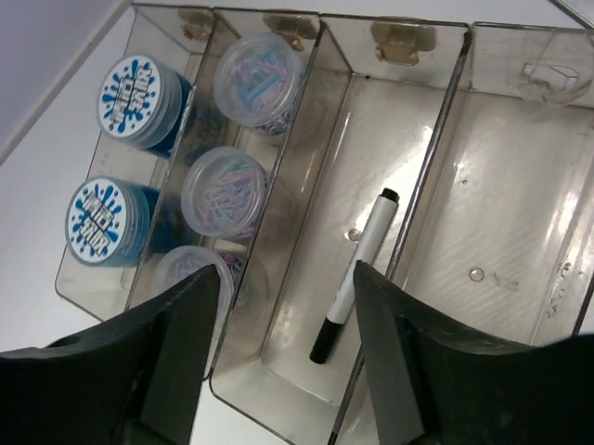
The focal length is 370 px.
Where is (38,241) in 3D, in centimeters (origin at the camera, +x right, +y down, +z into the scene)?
(-27.4, 1.7, 38.2)

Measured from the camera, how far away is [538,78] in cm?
18.5

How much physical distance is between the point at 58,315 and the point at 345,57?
353 mm

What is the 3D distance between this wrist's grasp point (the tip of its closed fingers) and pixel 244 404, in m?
0.104

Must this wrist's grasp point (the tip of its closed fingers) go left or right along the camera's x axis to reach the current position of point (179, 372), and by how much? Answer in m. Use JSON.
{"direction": "left", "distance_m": 0.028}

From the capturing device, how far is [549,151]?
0.207 meters

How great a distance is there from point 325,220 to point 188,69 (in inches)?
7.47

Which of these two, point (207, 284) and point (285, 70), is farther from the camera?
point (285, 70)

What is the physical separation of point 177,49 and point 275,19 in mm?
123

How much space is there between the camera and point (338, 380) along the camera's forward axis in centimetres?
24.0

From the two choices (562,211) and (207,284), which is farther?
(562,211)

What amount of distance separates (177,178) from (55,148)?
232 mm

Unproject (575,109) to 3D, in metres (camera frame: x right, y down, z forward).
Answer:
(0.156, -0.065, 0.204)

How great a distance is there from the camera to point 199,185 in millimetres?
240

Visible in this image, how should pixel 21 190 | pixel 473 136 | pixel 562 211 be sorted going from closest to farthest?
pixel 562 211 < pixel 473 136 < pixel 21 190

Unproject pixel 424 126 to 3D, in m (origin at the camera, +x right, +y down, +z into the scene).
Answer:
(0.082, -0.064, 0.237)

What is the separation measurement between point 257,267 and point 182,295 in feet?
0.377

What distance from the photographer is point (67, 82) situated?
1.320 feet

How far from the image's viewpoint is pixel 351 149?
10.03 inches

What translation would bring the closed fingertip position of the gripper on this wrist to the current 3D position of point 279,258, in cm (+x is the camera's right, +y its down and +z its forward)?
(-0.7, 0.3, 9.5)

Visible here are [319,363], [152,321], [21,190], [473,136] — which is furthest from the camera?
[21,190]

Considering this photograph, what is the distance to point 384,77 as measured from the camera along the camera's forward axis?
248mm

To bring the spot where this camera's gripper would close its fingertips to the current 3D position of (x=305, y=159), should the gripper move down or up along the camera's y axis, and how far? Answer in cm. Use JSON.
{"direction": "up", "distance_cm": 6.1}

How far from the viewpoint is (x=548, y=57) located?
0.169 meters

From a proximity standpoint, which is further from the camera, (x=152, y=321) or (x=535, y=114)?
(x=535, y=114)

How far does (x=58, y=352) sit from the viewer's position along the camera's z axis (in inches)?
2.54
